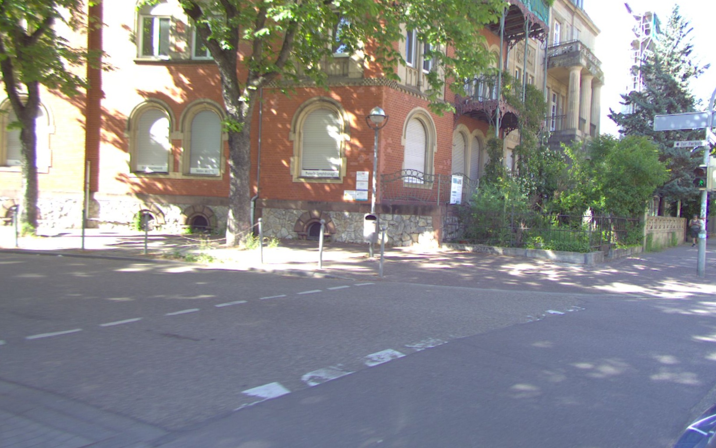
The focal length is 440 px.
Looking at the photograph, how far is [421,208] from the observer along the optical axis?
13.8 m

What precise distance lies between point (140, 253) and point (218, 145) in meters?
6.59

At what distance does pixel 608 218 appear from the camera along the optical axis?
16.0 meters

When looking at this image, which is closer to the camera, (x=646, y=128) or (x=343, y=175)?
(x=343, y=175)

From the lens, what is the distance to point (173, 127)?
15756 millimetres

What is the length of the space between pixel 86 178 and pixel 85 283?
35.6 feet

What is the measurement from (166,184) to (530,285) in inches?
509

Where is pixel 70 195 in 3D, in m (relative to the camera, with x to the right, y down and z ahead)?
(-10.42, -0.99, 15.66)

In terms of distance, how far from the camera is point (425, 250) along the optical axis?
12845 mm

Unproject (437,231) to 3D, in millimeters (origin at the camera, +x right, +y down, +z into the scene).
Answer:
(2466, 213, 13626)

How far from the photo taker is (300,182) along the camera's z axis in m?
14.9

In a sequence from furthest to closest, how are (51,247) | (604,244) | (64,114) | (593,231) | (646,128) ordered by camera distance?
1. (646,128)
2. (64,114)
3. (593,231)
4. (604,244)
5. (51,247)

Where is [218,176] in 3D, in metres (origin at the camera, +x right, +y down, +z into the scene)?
(-5.04, -1.65, 15.68)

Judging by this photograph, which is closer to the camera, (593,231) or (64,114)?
(593,231)

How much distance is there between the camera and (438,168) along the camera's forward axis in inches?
654

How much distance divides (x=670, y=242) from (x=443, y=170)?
38.8 feet

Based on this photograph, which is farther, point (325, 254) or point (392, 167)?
point (392, 167)

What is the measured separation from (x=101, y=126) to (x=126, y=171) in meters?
1.87

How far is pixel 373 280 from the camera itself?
8.68m

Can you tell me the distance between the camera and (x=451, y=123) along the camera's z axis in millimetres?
17088

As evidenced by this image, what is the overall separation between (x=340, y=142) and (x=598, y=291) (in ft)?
29.7

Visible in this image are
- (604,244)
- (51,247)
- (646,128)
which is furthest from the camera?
(646,128)

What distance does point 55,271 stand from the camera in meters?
7.75
